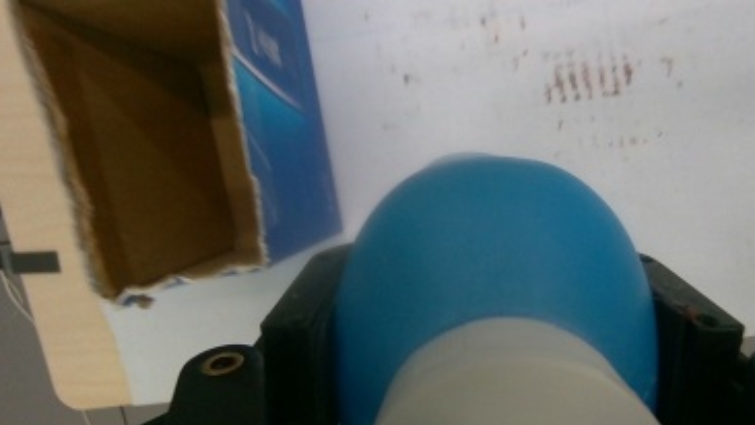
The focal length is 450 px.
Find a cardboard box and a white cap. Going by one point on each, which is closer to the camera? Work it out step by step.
Cardboard box: pixel (176, 85), depth ≈ 32.3 cm
White cap: pixel (512, 417), depth ≈ 4.8 cm
Comparison: 4.8 < 32.3
Answer: white cap
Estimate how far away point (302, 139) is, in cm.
30.7
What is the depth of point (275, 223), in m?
0.238
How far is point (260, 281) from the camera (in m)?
0.394
